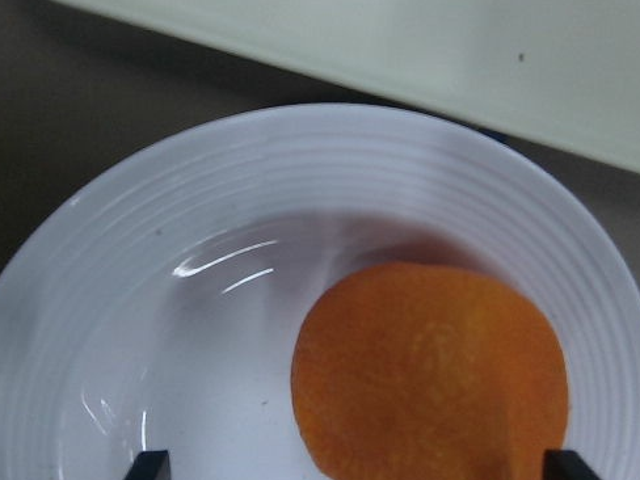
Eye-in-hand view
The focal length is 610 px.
Camera-to-point (x=582, y=386) range? That's 20.1 cm.
Distance of point (x=75, y=37) relative to point (x=521, y=299)? They're about 15.0 cm apart.
Of the orange seen at (x=432, y=391) and point (x=152, y=478), which sits deeper in the scene? the orange seen at (x=432, y=391)
